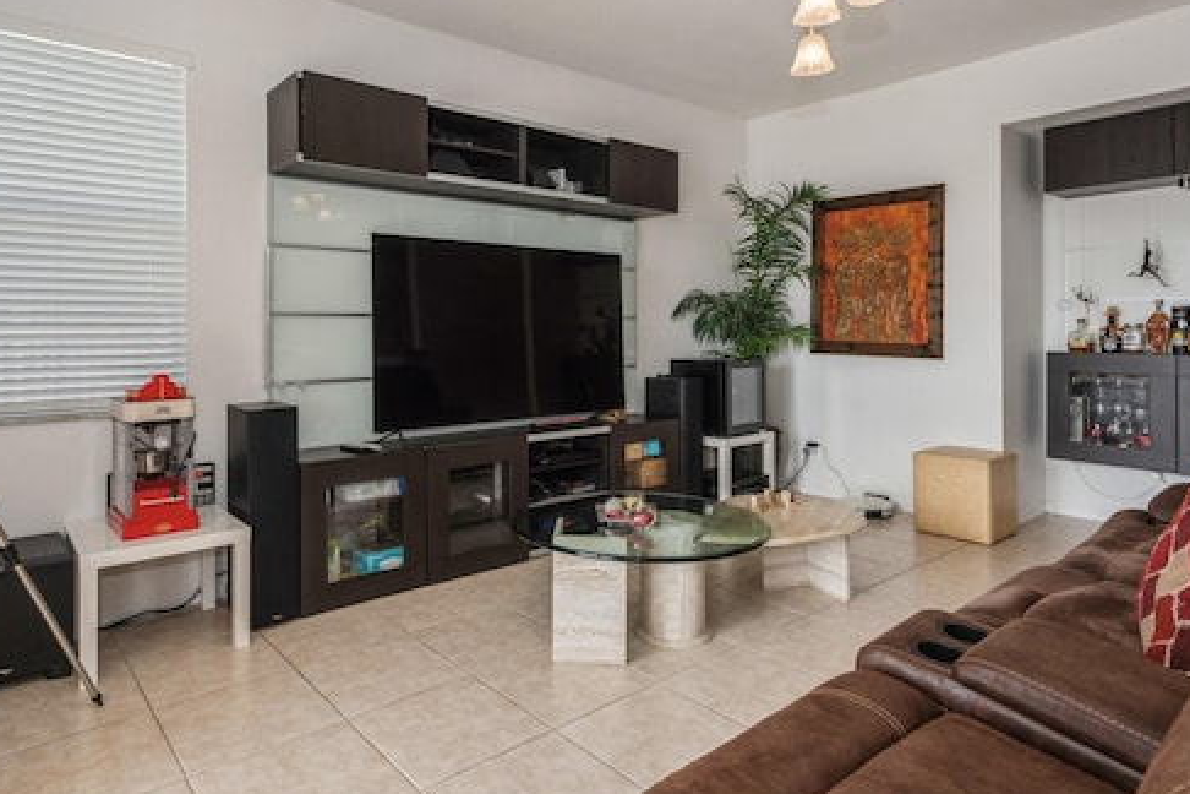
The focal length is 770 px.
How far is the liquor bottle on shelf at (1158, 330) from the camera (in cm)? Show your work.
Edges: (1157, 299), (1157, 353)
True size: about 29.0 cm
Size in the image = 353 - 299 = 54 px
Distance = focal length * true size / size in the image = 770 * 29.0 / 54 = 413.5 cm
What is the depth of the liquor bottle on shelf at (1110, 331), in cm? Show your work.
Edges: (1112, 305), (1112, 352)
True size: about 27.0 cm
Size in the image = 352 - 305 = 47 px
Distance = focal length * true size / size in the image = 770 * 27.0 / 47 = 442.3 cm
